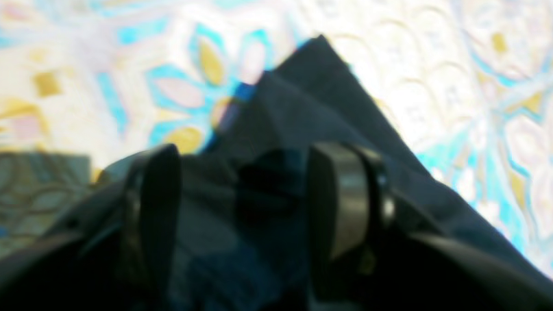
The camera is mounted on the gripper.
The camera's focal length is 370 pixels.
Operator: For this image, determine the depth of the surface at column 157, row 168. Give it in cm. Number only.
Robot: 8.9
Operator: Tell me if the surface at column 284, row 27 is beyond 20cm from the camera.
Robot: no
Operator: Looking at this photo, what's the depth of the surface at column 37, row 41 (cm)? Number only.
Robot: 11.4
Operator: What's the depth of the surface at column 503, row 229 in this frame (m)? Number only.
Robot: 0.191
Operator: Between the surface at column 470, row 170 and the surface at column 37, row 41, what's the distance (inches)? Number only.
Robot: 7.4
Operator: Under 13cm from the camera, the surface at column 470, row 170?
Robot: no
